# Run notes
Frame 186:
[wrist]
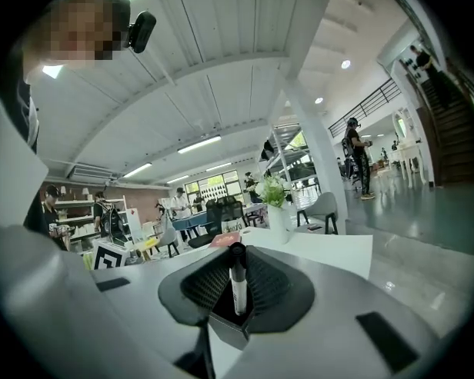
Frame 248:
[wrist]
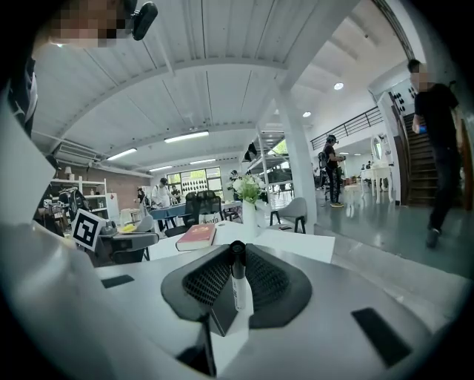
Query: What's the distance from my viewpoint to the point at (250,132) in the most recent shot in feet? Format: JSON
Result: {"result_ft": 11.7}
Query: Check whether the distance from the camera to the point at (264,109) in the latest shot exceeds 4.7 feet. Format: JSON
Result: {"result": true}
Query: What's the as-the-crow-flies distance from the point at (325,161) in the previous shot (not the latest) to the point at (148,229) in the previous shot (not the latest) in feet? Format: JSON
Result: {"result_ft": 16.6}
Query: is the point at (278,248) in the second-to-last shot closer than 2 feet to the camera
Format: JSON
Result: {"result": true}
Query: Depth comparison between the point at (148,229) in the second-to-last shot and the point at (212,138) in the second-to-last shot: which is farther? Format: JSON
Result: {"result": "point at (148,229) in the second-to-last shot"}
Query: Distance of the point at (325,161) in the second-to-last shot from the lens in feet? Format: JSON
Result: {"result_ft": 4.3}
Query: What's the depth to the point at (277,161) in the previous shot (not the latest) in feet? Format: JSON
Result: {"result_ft": 6.2}
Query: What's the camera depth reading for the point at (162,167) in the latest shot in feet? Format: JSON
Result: {"result_ft": 13.2}
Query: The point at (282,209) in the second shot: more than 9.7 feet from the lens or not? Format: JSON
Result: {"result": false}
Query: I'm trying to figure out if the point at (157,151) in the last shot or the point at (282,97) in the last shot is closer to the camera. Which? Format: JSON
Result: {"result": "point at (282,97) in the last shot"}
